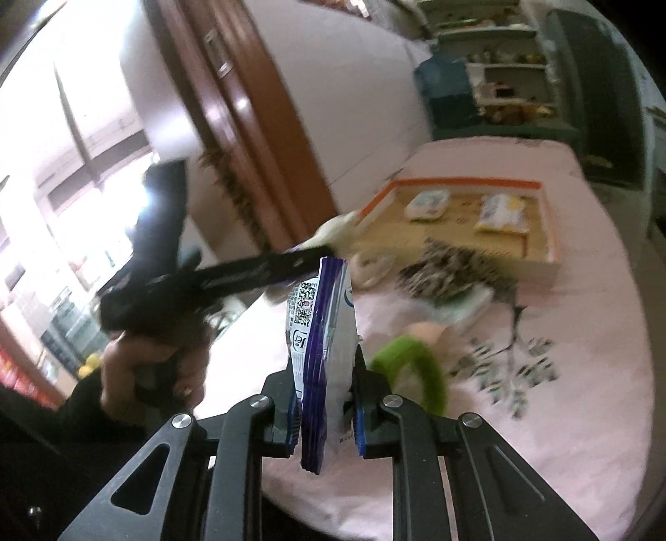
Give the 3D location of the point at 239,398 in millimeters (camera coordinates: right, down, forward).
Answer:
(-95, 120, 242)

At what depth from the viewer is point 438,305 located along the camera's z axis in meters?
0.219

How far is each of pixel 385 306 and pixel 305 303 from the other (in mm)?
200

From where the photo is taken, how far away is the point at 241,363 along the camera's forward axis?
0.284 metres

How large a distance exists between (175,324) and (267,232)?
44.2 centimetres

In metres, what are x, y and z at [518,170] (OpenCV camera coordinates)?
(0.427, -0.256, 0.417)

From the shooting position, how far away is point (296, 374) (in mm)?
84

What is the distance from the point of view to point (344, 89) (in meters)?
0.493

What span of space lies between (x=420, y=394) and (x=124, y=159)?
3.834 meters

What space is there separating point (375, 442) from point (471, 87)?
1427 millimetres

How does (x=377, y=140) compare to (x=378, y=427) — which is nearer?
(x=378, y=427)

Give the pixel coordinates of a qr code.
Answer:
(303, 304)

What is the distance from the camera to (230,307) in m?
1.271

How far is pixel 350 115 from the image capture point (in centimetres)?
52.1

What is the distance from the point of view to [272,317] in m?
0.332

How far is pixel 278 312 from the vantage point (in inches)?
13.23

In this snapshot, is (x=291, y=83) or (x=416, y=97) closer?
(x=291, y=83)

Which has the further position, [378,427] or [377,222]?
[377,222]
